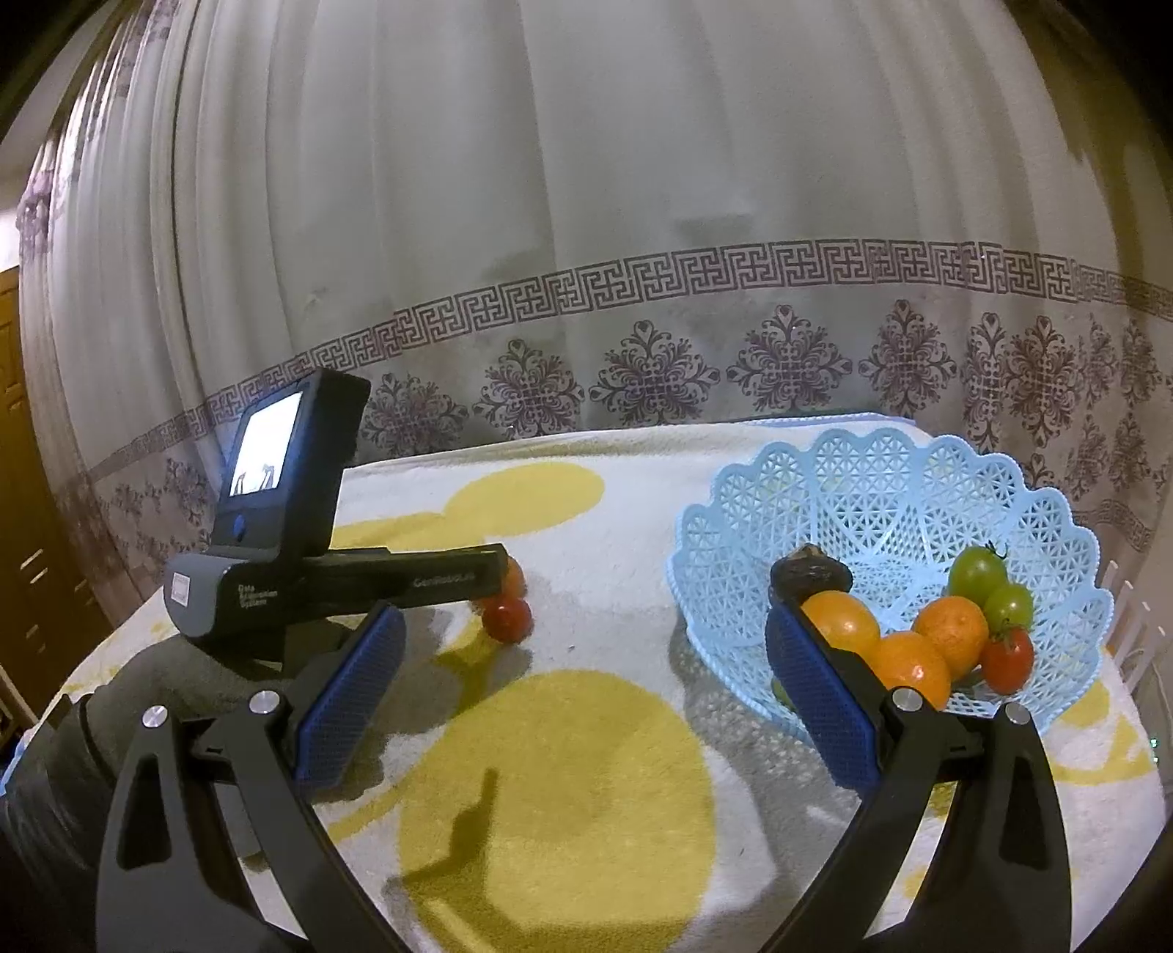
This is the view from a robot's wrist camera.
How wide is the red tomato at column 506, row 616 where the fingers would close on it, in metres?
Somewhere near 0.028 m.

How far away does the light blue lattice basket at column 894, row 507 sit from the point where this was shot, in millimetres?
224 mm from the camera.

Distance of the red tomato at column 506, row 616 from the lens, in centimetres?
Somewhere near 23.3 cm.

